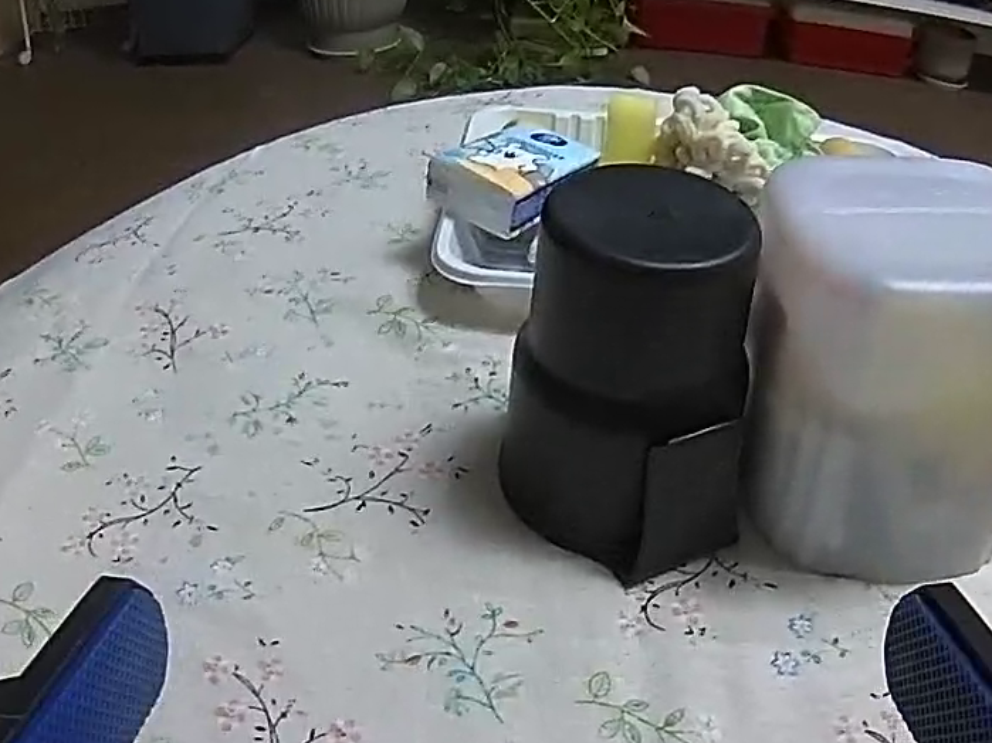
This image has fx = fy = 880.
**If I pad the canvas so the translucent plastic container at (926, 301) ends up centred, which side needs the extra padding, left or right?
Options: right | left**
right

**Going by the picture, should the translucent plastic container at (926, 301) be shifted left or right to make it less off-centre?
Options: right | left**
left

